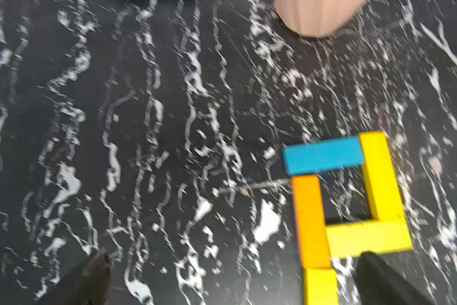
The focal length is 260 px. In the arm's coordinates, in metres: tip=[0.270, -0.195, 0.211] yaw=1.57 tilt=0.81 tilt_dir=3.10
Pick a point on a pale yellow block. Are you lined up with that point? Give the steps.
Pale yellow block: at (353, 239)
Spot straight below the gripper: (227, 236)
Offset right in the image ≈ 0.134 m
Offset up in the image ≈ -0.003 m
Image right, in the arm's axes = (cos(yaw), sin(yaw)) = (cos(1.57), sin(1.57)) = (0.001, 1.000)
Image up, in the arm's axes = (-sin(yaw), cos(yaw)) = (-1.000, 0.001)
Move = offset right × image right + offset up × image up = 0.134 × (0.001, 1.000) + (-0.003) × (-1.000, 0.001) = (0.003, 0.134) m
Target = tip + move = (0.270, -0.195) + (0.003, 0.134) = (0.273, -0.061) m
Length of the move = √(0.003² + 0.134²) = 0.134 m
Lined up (within 0.02 m)? 0.134 ≥ 0.02, so no
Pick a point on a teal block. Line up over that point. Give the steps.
Teal block: at (338, 153)
Spot straight below the gripper: (227, 236)
Offset right in the image ≈ 0.129 m
Offset up in the image ≈ 0.084 m
Image right, in the arm's axes = (cos(yaw), sin(yaw)) = (cos(1.57), sin(1.57)) = (0.001, 1.000)
Image up, in the arm's axes = (-sin(yaw), cos(yaw)) = (-1.000, 0.001)
Move = offset right × image right + offset up × image up = 0.129 × (0.001, 1.000) + 0.084 × (-1.000, 0.001) = (-0.084, 0.129) m
Target = tip + move = (0.270, -0.195) + (-0.084, 0.129) = (0.186, -0.066) m
Length of the move = √((-0.084)² + 0.129²) = 0.154 m
Lined up to begin with (within 0.02 m)? 0.154 ≥ 0.02, so no
